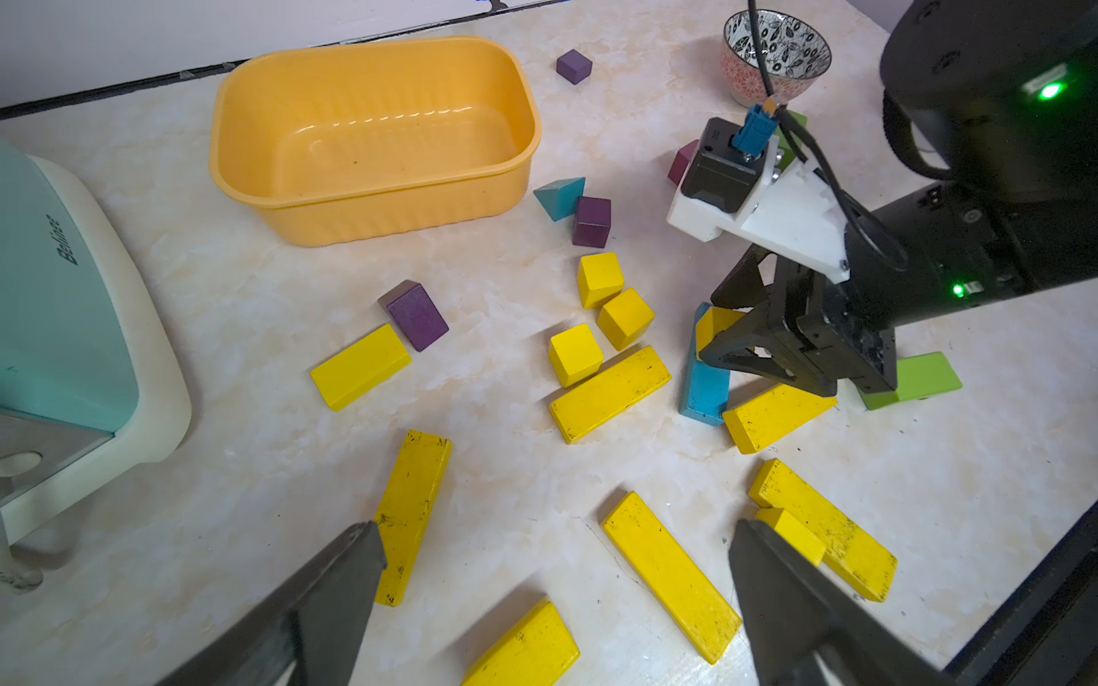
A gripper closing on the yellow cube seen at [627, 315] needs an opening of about 1.5 inches.
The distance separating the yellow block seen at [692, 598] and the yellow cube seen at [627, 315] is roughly 6.9 inches.
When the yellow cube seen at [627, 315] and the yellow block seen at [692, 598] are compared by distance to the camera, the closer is the yellow block.
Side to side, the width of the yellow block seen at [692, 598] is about 1.2 inches.
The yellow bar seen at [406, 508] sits 9.3 inches from the camera.
